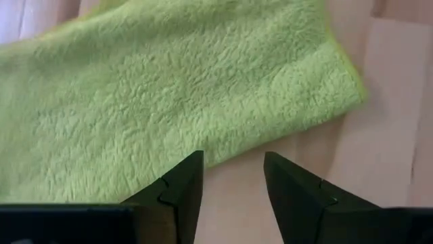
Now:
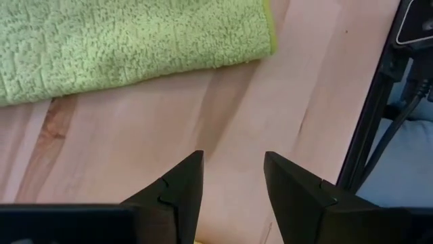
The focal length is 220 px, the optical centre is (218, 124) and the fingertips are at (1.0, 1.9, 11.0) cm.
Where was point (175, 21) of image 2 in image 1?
[255, 94]
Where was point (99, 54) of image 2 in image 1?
[195, 142]
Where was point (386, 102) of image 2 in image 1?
out of view
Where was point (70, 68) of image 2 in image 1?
[173, 159]
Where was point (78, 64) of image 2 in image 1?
[178, 153]
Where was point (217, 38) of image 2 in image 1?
[301, 103]
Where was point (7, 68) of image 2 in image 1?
[128, 169]
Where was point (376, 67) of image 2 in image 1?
out of view
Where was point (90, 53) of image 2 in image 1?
[187, 142]
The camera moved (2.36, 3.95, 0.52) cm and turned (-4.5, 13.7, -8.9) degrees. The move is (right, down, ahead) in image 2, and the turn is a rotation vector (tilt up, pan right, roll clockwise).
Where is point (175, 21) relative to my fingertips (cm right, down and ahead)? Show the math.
Same point in image 1: (255, 94)
Lens distortion: small
With the camera's turn undone = (255, 94) rotated by (4.5, -13.7, 8.9) degrees = (208, 79)
Parallax in y = 79 - 21 = 58 px
Pixels from centre = 79 - 124 = -45 px
Depth = (focal length * move down - pixels from centre * move ahead) / parallax = (220 * 3.95 - (-45) * 0.52) / 58 = (869 - (-23.4)) / 58 = 892.4 / 58 = 15.4 cm
Right of the camera = (x - centre x) * depth / focal length = (175 - 218) * 15.4 / 220 = -3.0 cm
Down from the camera = (y - centre y) * depth / focal length = (21 - 124) * 15.4 / 220 = -7.2 cm
Offset = (right, down, depth) - fingertips = (-3.0, -7.2, 15.4) - (1.0, 1.9, 11.0) = (-4.0, -9.1, 4.4) cm
Between the fingers? no
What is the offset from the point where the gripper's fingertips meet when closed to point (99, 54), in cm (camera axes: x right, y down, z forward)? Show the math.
Same point in image 1: (195, 142)
Lens distortion: small
With the camera's turn undone = (195, 142) rotated by (4.5, -13.7, 8.9) degrees = (138, 117)
Parallax in y = 117 - 54 = 63 px
Pixels from centre = 117 - 124 = -7 px
Depth = (focal length * move down - pixels from centre * move ahead) / parallax = (220 * 3.95 - (-7) * 0.52) / 63 = (869 - (-3.64)) / 63 = 872.64 / 63 = 13.9 cm
Right of the camera = (x - centre x) * depth / focal length = (99 - 218) * 13.9 / 220 = -7.5 cm
Down from the camera = (y - centre y) * depth / focal length = (54 - 124) * 13.9 / 220 = -4.4 cm
Offset = (right, down, depth) - fingertips = (-7.5, -4.4, 13.9) - (1.0, 1.9, 11.0) = (-8.5, -6.3, 2.9) cm
Between the fingers? no
